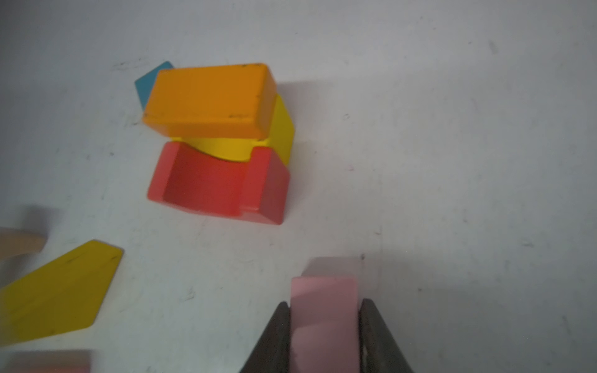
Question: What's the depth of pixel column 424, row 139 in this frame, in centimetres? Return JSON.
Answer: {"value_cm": 11.6}

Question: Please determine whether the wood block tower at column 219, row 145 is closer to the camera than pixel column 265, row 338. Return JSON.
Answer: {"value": false}

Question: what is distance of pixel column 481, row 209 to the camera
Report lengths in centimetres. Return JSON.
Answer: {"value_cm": 10.1}

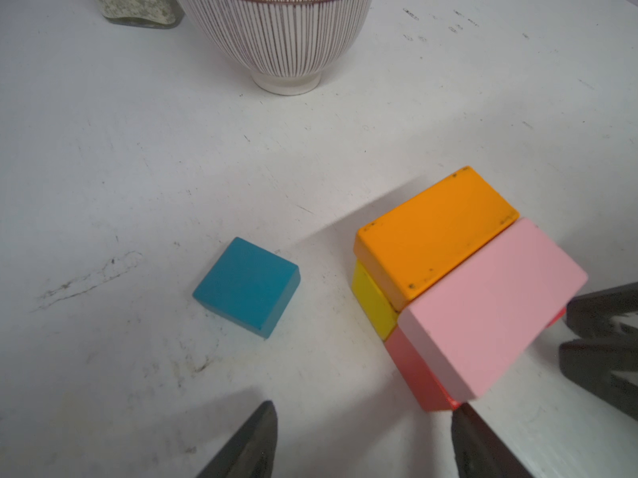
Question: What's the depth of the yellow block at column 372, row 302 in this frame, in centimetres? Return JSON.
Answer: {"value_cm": 10.3}

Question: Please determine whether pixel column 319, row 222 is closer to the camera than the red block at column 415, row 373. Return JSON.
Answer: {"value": false}

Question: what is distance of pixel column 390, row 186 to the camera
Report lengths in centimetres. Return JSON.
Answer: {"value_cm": 15.7}

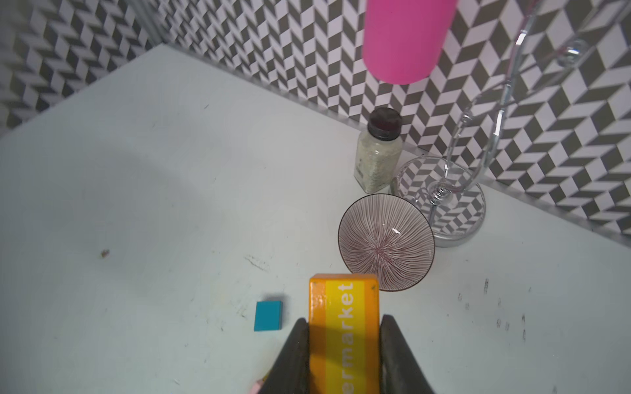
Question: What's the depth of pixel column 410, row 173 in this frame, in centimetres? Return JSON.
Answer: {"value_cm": 35.0}

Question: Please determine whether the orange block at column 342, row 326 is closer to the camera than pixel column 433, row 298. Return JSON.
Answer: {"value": true}

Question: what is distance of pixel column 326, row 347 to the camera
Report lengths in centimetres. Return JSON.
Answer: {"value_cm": 7.7}

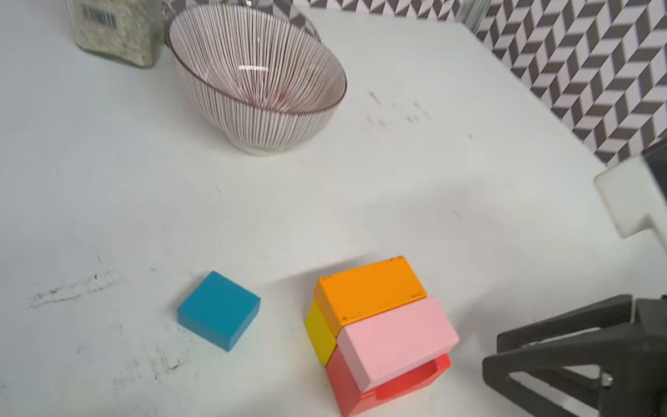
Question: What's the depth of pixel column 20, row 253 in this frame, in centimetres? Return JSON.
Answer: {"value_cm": 21.3}

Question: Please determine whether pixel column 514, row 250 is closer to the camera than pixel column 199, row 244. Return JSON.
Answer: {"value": false}

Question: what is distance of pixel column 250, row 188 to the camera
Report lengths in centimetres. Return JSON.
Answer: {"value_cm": 28.7}

